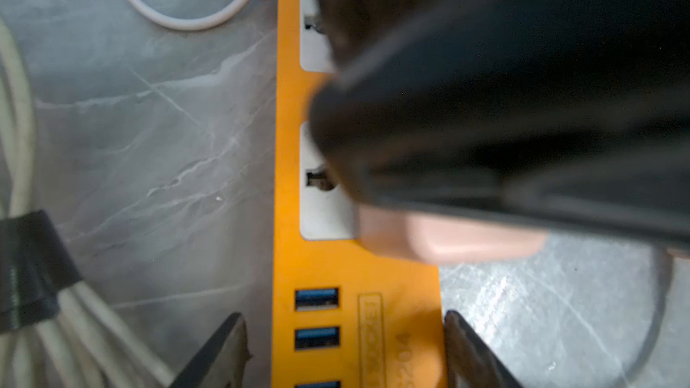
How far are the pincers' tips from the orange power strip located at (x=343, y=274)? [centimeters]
1.8 cm
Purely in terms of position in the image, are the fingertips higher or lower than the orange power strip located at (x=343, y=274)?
lower
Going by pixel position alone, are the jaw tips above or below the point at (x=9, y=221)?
below
